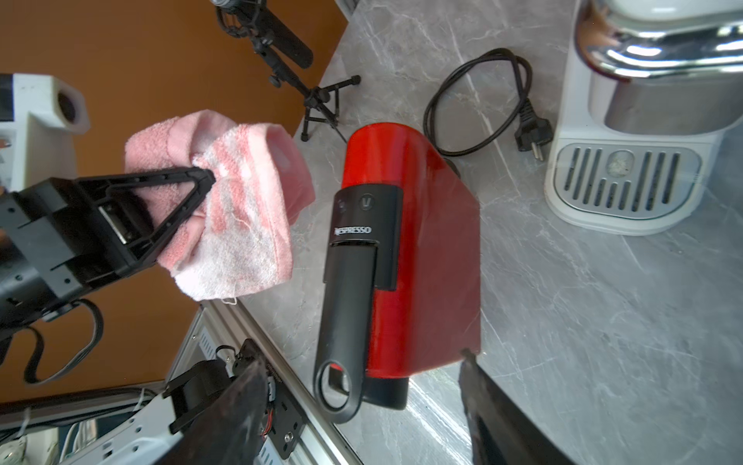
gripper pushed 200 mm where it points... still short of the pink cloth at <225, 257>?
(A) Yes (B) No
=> (B)
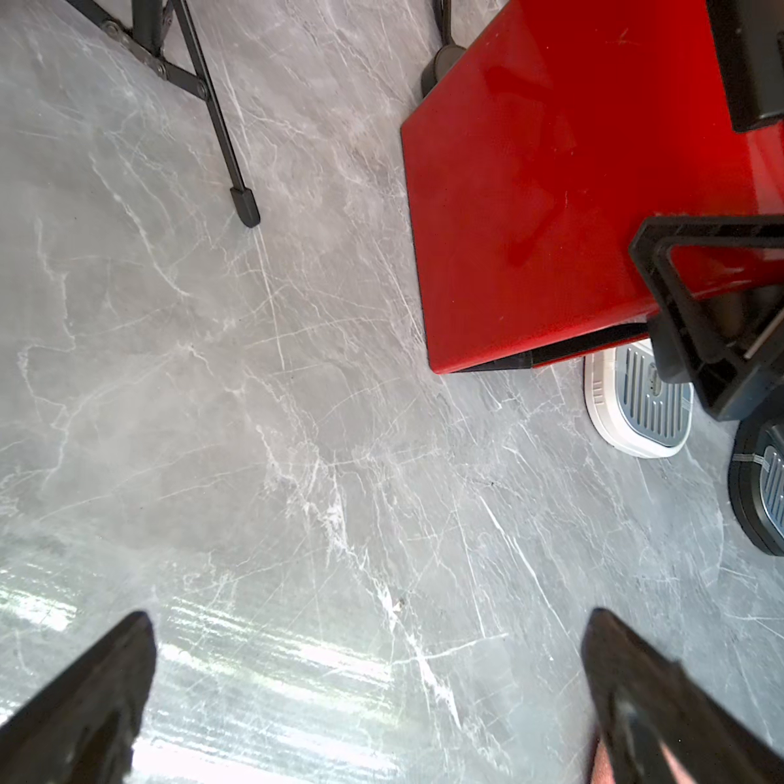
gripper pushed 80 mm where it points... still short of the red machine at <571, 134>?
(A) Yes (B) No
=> (A)
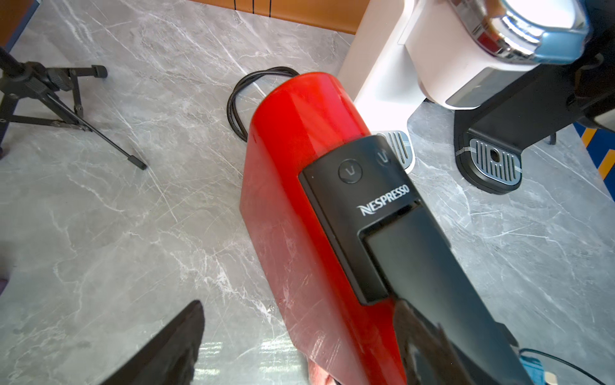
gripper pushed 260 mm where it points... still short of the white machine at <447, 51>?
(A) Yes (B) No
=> (B)
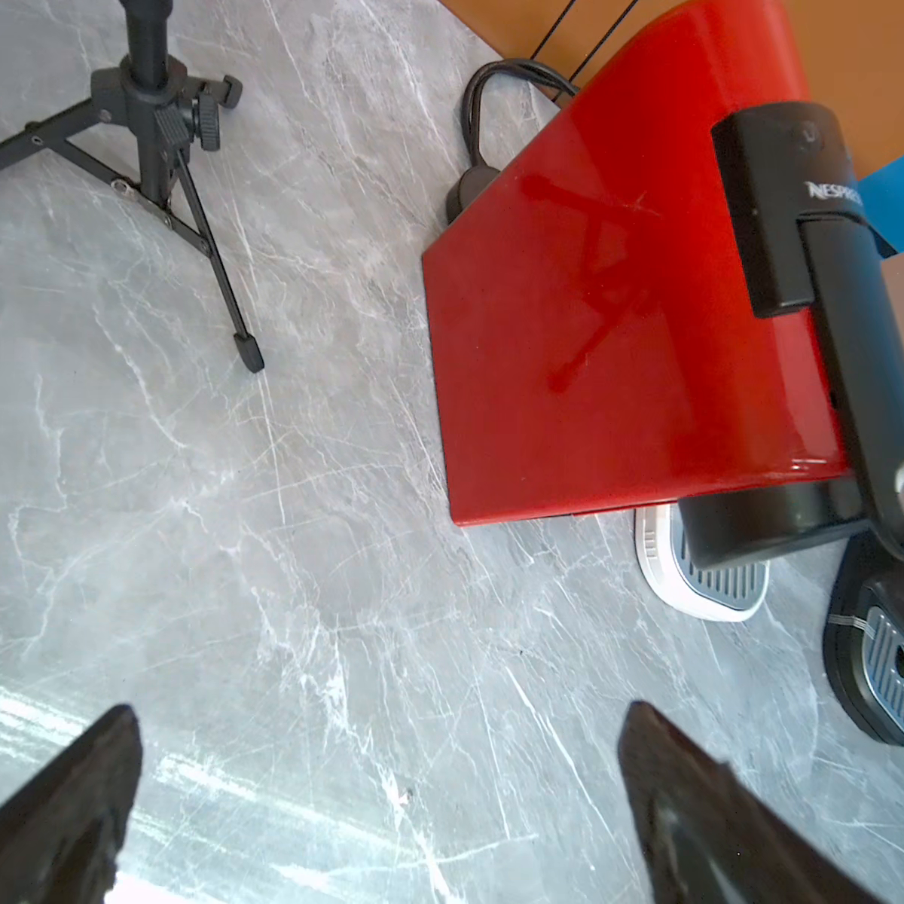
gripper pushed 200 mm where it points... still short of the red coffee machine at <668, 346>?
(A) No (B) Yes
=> (A)
